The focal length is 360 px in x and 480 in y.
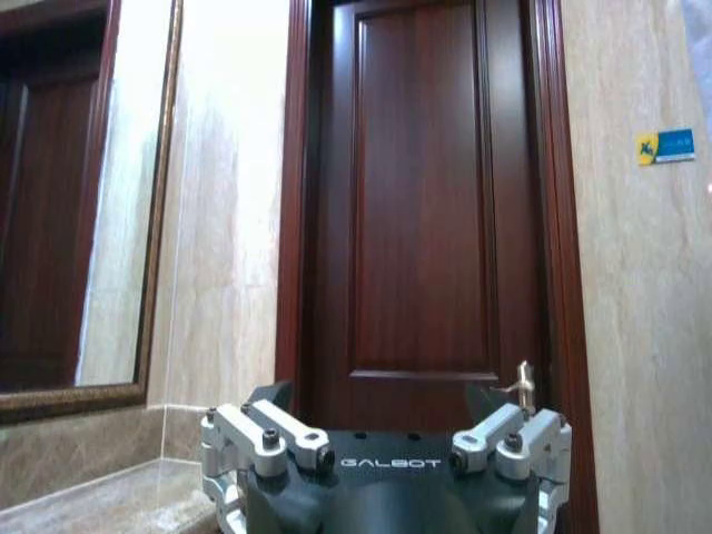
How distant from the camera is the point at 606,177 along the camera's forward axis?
948mm

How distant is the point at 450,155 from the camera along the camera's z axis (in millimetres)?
1168

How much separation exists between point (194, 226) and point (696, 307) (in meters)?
1.403

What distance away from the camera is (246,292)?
1.131m

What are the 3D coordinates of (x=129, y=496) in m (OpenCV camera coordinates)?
(-0.492, 0.361, 0.768)

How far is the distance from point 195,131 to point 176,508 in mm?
908

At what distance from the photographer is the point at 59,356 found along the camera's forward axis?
4.281 ft

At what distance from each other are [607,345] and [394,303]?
569 millimetres

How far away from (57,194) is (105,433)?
0.993m

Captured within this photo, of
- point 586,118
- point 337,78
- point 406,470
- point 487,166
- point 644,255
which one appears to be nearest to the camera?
point 406,470

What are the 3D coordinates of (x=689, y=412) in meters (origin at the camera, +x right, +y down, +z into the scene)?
(0.760, 0.245, 0.832)

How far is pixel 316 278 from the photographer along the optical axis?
119.4 centimetres

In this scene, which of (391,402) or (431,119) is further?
(431,119)

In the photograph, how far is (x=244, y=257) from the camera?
1148 millimetres

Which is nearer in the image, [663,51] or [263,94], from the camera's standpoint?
[663,51]

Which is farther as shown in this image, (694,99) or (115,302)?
(115,302)

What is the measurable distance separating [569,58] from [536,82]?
9.6cm

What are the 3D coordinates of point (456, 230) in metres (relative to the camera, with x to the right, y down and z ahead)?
(0.299, -0.094, 1.126)

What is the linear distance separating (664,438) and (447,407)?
503 mm

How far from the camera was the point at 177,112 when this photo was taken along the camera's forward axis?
4.106 ft

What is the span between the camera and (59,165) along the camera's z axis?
1.474 m

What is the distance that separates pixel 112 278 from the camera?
1213mm

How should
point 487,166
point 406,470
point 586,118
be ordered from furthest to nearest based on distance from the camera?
point 487,166, point 586,118, point 406,470
